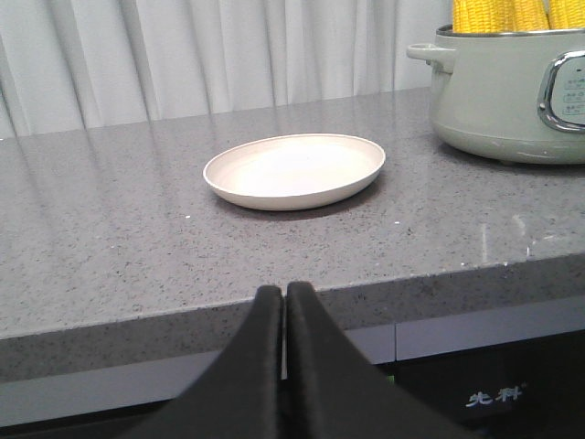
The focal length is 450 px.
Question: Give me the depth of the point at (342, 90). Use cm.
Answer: About 91.8cm.

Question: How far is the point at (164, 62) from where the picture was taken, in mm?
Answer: About 861mm.

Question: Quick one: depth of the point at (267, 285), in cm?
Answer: About 11.0cm.

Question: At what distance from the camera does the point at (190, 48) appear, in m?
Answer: About 0.861m.

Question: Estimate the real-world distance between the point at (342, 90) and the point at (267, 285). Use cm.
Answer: About 85.3cm.

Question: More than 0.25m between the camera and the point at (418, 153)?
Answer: Yes.

